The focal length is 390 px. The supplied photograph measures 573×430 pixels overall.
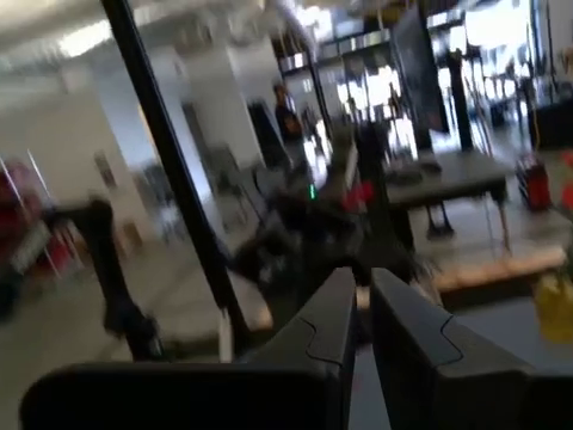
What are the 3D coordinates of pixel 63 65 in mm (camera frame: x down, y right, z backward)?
(-1767, -2606, -4842)

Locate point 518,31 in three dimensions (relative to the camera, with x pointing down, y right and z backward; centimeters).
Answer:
(-193.4, 244.4, -382.6)

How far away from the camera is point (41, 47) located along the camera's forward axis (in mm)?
4388

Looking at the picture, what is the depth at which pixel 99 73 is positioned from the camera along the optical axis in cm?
509.1

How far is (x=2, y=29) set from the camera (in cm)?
438.8

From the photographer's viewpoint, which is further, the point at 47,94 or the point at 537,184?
the point at 47,94

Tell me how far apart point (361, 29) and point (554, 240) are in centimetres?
303.1

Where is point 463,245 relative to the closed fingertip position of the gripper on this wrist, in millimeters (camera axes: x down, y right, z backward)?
(216, 1347, -2752)

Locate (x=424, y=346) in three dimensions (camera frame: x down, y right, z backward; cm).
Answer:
(2.3, 2.4, -6.4)

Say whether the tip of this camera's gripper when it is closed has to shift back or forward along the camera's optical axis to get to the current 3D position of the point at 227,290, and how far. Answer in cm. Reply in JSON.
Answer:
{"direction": "forward", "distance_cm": 73.3}

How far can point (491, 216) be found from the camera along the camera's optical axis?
3.203 meters

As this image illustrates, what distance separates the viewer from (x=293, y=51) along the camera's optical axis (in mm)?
4739

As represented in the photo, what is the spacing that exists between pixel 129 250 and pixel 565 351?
215.08 inches

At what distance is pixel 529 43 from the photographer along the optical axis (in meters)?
3.827

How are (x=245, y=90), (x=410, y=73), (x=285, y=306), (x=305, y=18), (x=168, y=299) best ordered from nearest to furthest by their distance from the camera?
(x=285, y=306) < (x=410, y=73) < (x=168, y=299) < (x=305, y=18) < (x=245, y=90)

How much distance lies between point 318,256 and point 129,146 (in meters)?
5.400

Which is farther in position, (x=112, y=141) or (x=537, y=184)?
(x=112, y=141)

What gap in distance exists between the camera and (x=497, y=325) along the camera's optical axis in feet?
2.255

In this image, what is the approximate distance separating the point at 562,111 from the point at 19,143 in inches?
236.63

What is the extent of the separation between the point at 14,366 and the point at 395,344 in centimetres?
387.8

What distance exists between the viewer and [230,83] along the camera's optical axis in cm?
495.7

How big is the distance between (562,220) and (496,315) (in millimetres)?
2702

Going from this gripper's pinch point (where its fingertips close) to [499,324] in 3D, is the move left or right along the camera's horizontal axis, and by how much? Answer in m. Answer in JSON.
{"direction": "right", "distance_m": 0.379}

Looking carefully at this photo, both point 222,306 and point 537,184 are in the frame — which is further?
point 537,184

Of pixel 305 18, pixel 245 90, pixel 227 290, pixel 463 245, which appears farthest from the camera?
pixel 245 90

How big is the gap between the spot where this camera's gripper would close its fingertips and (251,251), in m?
0.307

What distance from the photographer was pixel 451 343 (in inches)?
2.42
